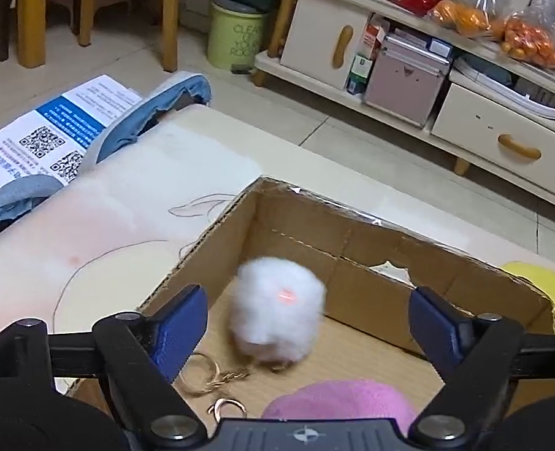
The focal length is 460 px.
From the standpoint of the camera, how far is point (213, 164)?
1.385 ft

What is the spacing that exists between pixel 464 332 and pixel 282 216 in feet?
0.639

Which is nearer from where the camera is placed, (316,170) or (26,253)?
(26,253)

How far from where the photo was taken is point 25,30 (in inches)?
48.86

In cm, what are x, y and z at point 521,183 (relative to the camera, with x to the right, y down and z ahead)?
(70.3, -11.4, 117.6)

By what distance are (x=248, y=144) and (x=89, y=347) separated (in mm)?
389

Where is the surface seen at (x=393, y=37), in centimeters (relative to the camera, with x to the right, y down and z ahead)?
(31.4, -51.3, 114.3)

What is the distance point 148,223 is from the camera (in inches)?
13.71

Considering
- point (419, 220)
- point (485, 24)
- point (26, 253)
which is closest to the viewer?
point (26, 253)

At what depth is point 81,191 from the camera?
1.160 ft

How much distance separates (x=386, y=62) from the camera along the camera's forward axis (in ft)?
3.903

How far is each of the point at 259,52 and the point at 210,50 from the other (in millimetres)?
179

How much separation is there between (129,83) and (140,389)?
1439 mm

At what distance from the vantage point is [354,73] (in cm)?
128.2

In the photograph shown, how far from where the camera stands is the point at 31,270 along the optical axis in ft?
0.947

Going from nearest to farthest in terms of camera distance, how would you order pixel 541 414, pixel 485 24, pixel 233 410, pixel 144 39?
1. pixel 541 414
2. pixel 233 410
3. pixel 485 24
4. pixel 144 39

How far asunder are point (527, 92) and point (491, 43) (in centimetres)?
17.7

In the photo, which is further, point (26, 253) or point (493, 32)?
point (493, 32)

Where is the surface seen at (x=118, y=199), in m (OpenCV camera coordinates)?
(-0.131, -0.020, 0.359)

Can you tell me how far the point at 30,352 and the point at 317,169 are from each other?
0.397 metres

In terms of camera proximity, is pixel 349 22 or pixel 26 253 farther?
pixel 349 22

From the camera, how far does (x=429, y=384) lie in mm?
284

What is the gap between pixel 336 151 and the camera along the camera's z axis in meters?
1.259
